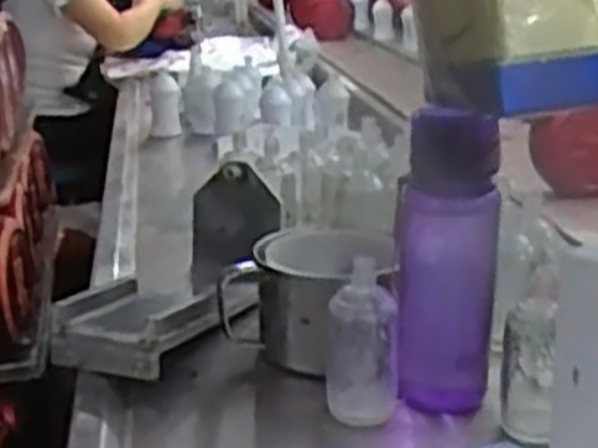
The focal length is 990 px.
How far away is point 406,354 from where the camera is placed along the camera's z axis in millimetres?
758

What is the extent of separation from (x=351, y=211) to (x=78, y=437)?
44.5 cm

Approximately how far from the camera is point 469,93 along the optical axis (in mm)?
552

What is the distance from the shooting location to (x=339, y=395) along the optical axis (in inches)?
28.80

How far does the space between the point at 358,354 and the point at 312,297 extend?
7.1 cm

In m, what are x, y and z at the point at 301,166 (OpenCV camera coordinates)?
(0.003, -0.069, 1.178)

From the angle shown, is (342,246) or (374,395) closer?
(374,395)

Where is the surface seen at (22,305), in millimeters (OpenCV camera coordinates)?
(-291, 86, 1038)

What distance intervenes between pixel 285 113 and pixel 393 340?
902mm

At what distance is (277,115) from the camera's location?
5.222 feet

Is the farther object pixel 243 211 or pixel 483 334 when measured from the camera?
pixel 243 211

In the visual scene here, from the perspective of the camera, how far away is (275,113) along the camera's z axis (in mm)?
1599

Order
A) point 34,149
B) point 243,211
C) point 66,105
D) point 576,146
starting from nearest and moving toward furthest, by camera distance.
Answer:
point 243,211, point 576,146, point 34,149, point 66,105

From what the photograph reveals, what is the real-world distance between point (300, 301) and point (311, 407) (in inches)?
3.60

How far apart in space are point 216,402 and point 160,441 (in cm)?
6.1

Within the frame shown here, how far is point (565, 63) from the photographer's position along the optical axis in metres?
0.519

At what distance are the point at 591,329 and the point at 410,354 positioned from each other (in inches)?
8.12

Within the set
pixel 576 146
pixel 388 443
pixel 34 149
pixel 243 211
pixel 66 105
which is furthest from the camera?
pixel 66 105

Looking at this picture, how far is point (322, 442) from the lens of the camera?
72.2cm

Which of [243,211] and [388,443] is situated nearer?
[388,443]

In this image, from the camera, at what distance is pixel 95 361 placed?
2.629ft

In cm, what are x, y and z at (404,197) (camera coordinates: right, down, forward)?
(7.8, -2.0, 72.8)

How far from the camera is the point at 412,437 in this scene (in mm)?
721
